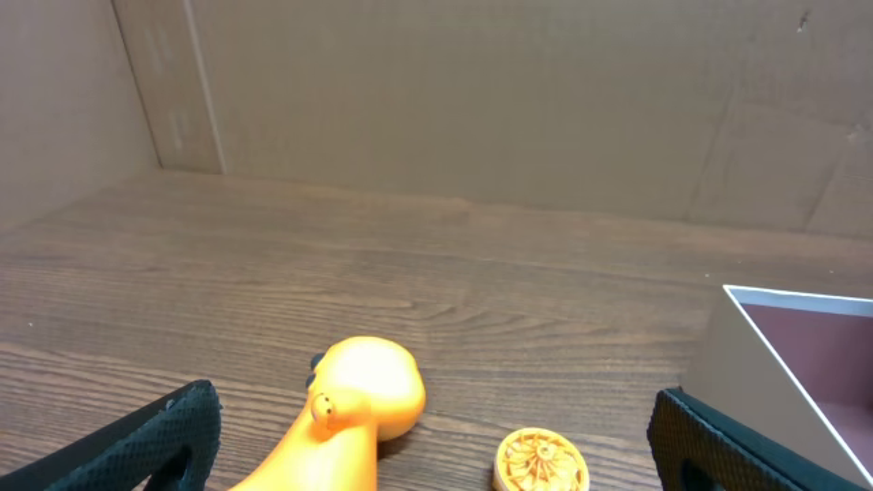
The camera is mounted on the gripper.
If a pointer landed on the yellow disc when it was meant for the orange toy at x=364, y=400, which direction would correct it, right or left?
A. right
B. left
B. left
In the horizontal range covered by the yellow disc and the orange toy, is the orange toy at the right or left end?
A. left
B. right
A. left
